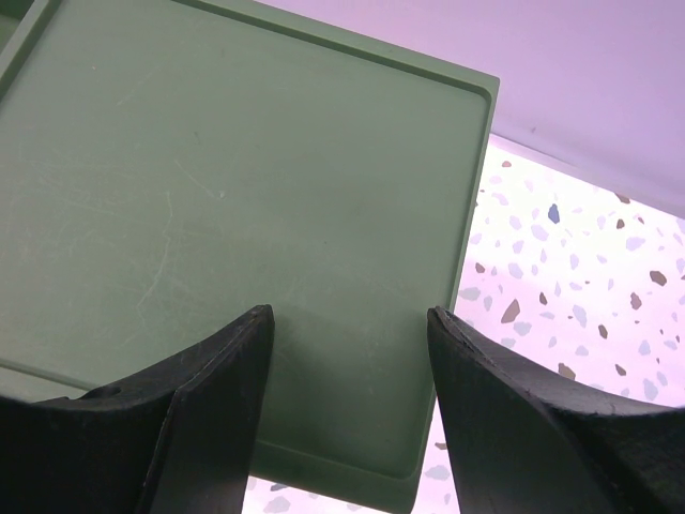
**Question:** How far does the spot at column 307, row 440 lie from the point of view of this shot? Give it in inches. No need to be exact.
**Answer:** Around 6 in.

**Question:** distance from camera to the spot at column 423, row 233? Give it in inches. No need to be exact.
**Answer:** 7 in, roughly.

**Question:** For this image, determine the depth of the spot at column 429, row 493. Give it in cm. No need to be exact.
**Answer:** Estimated at 35 cm.

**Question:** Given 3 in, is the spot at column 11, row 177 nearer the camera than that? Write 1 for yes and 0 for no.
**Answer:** 0

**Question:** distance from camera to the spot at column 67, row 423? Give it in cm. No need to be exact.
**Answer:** It's 5 cm away.

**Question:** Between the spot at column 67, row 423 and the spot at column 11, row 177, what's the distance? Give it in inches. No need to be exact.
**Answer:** Just about 6 in.

